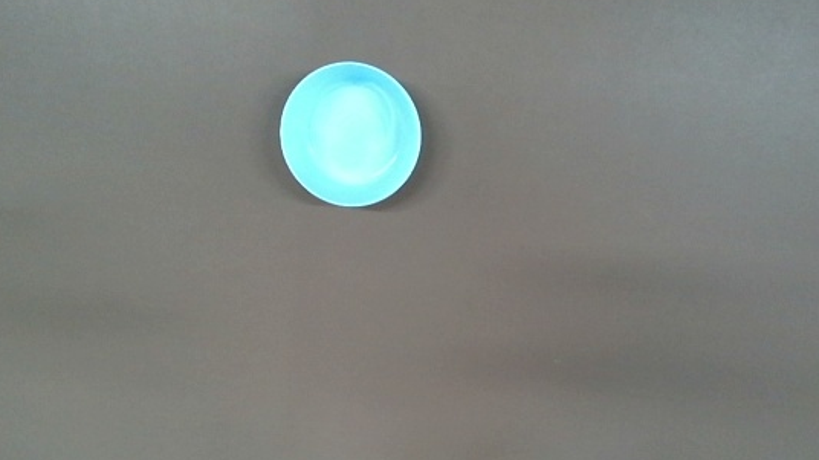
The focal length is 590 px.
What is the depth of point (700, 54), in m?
0.52
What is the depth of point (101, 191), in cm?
55.6
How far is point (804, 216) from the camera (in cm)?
56.9
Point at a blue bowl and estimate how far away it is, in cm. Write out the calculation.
Location: (349, 135)
Edge pixels: (299, 82), (402, 186)
Size in pixels = √((402 − 299)² + (186 − 82)²) = 146 px
Physical size ≈ 12.4 cm
Distance from the camera = focal length × physical size ÷ size in pixels = 590 × 12.4 ÷ 146 = 50.1 cm
